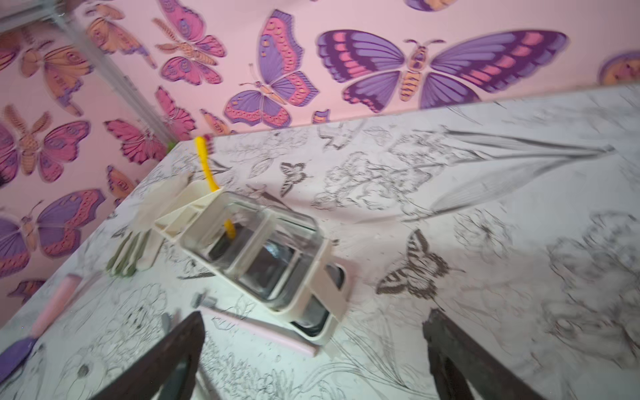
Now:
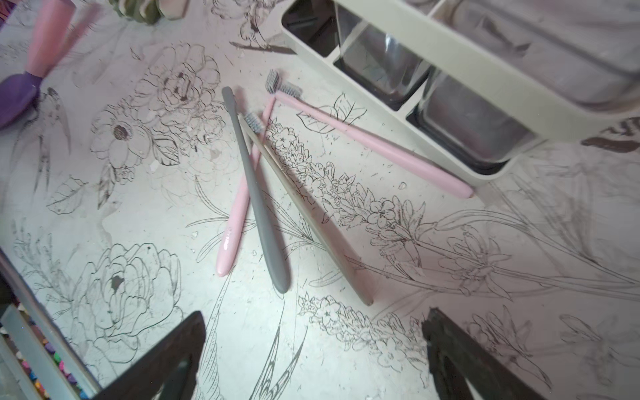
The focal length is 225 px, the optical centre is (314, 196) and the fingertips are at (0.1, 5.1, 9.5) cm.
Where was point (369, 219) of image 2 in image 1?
[256, 398]
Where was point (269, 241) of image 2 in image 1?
out of view
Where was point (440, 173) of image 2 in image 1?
[292, 342]
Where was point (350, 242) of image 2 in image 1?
out of view
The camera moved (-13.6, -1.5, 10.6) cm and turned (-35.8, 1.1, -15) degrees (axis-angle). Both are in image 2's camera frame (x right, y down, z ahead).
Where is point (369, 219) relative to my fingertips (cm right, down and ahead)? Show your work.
In image 1: (256, 398)
Lens distortion: small
With the camera's turn undone = (256, 398) rotated by (35.8, -1.1, 15) degrees = (243, 206)
Parallax in x = 243 - 369 = -126 px
Pixels from centre = 243 - 314 = -71 px
Depth = (focal length · move right - pixels from centre · move ahead) / parallax = (225 · (-13.6) - (-71) · 10.6) / (-126) = (-3060 - (-752.6)) / (-126) = -2307.4 / (-126) = 18.3 cm
Right of the camera = (x - centre x) · depth / focal length = (369 - 314) · 18.3 / 225 = 4.5 cm
Down from the camera = (y - centre y) · depth / focal length = (219 - 196) · 18.3 / 225 = 1.9 cm
Offset = (right, down, depth) - fingertips = (4.5, 1.9, 18.3) - (0.1, 5.1, 9.5) = (4.4, -3.2, 8.8) cm
Would closing now pinch that exact spot? no
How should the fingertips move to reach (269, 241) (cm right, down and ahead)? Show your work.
In image 1: out of view, so can't triangulate
Depth by eye ≈ 19.1 cm
Right of the camera ≈ -3.8 cm
Down from the camera ≈ 3.6 cm
Offset = (right, down, depth) - fingertips = (-3.8, 3.6, 19.1) - (0.1, 5.1, 9.5) = (-3.9, -1.5, 9.6) cm
Would closing now pinch that exact spot? no
